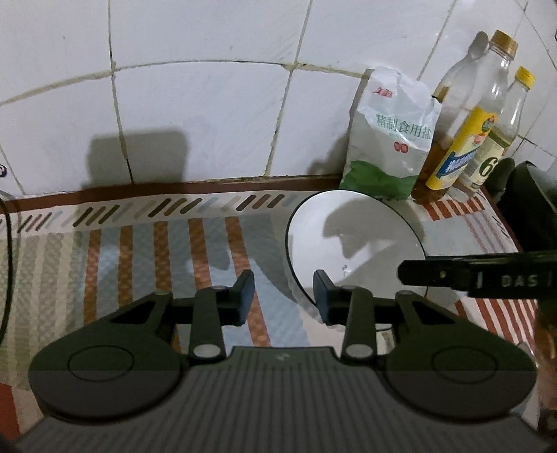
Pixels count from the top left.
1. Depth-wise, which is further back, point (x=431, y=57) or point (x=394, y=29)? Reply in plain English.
Point (x=431, y=57) is the more distant one.
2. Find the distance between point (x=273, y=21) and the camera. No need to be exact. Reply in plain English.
I'd say 16 centimeters.
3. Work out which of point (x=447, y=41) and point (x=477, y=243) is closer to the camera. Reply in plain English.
Closer: point (x=447, y=41)
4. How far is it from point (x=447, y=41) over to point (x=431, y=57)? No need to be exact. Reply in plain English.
3 centimeters
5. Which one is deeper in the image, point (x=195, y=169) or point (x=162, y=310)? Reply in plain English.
Point (x=195, y=169) is the farther one.
